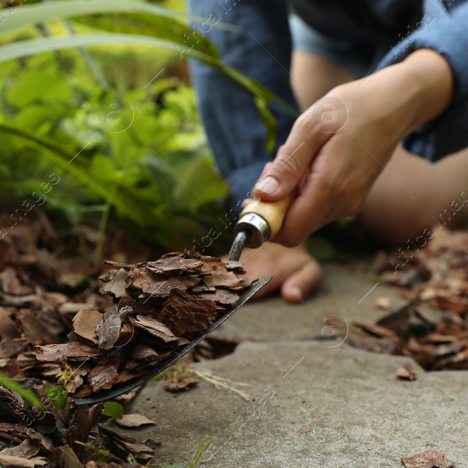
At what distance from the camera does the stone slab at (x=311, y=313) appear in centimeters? The camera is 76.0 cm from the stone slab at (x=311, y=313).
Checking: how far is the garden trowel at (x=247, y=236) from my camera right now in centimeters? I'd say 57.0 cm.
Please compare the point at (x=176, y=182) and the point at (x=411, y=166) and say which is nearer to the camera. The point at (x=176, y=182) is in front.
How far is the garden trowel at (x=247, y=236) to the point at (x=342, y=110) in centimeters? Roughly 12.5 cm.
